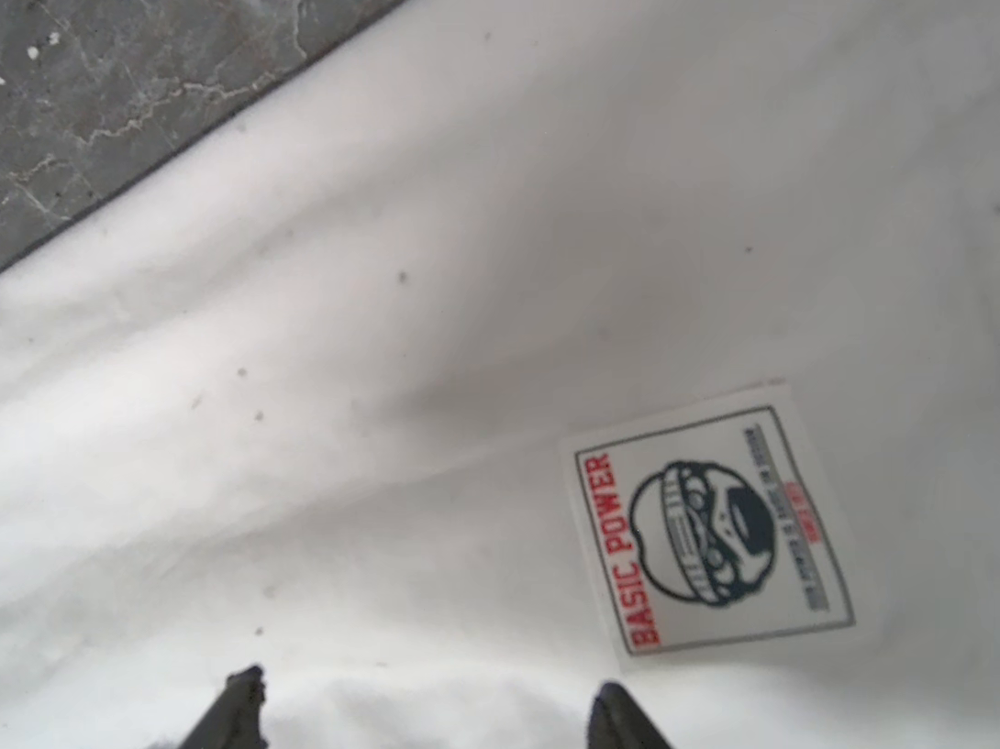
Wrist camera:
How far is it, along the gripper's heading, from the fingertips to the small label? 28 millimetres
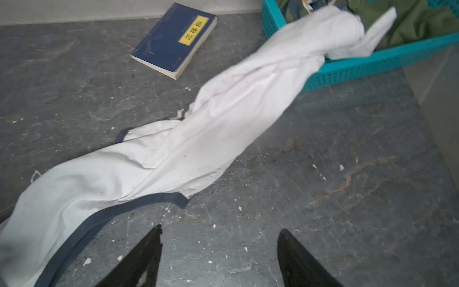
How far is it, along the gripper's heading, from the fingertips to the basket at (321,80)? 248 millimetres
